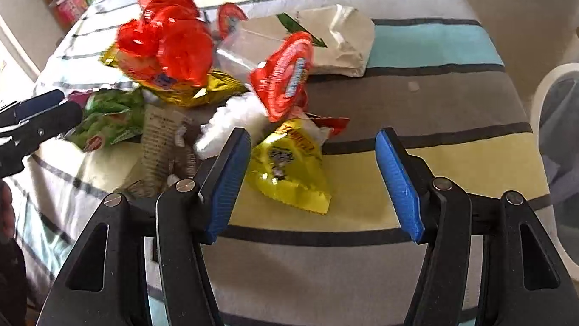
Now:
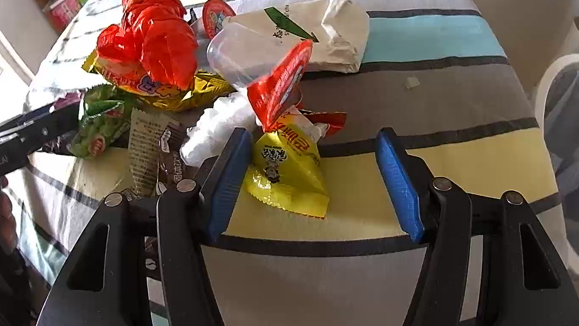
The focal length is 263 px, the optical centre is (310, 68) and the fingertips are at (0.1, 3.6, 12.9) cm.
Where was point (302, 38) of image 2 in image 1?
[311, 42]
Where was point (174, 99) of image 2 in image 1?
[188, 96]
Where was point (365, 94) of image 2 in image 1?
[368, 97]
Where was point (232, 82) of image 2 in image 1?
[244, 82]
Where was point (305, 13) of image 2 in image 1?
[314, 20]
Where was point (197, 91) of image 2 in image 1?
[210, 89]
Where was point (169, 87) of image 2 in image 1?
[184, 84]
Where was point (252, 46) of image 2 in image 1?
[263, 48]
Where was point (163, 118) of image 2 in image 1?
[176, 114]
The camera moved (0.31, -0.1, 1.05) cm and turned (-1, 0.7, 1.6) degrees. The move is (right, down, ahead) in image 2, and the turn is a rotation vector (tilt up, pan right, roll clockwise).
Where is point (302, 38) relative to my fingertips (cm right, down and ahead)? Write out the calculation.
In image 1: (311, 42)
Lens distortion: small
Corrected for the turn = (311, 42) rotated by (1, -0.7, -1.6) degrees = (307, 37)
Shift in x = 307 - 302 = 5 px, too small to triangulate
Depth by eye ~ 16.0 cm
Right of the camera = (x - centre x) * depth / focal length = (302 - 310) * 16.0 / 263 = -0.5 cm
Down from the camera = (y - centre y) * depth / focal length = (38 - 68) * 16.0 / 263 = -1.8 cm
From the fingertips = (right, down, depth) - fingertips = (-0.5, -1.8, 16.0) - (0.1, 3.6, 12.9) = (-0.6, -5.4, 3.1) cm
Between the fingers? no
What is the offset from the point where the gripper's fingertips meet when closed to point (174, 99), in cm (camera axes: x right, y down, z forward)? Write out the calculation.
In image 1: (188, 96)
Lens distortion: too large to triangulate
Depth by eye ~ 15.1 cm
Right of the camera ~ -8.7 cm
Down from the camera ~ 2.0 cm
From the fingertips = (right, down, depth) - fingertips = (-8.7, 2.0, 15.1) - (0.1, 3.6, 12.9) = (-8.8, -1.6, 2.2) cm
Between the fingers? no
